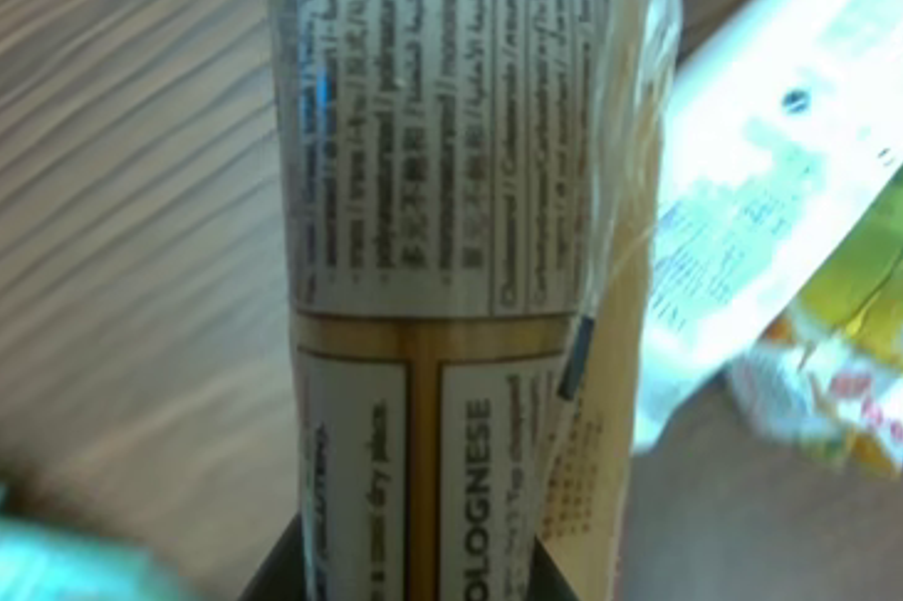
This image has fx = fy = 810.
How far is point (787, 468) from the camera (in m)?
0.251
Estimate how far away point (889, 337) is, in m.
0.209
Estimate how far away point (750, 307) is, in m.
0.216
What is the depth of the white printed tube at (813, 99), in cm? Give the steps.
True size ≈ 5.7 cm
Edges: (726, 27), (896, 167)
Apparent size = √((896 - 726)² + (167 - 27)²) = 220 px
Depth = focal length · true size / apparent size = 810 · 5.7 / 220 = 21.0 cm
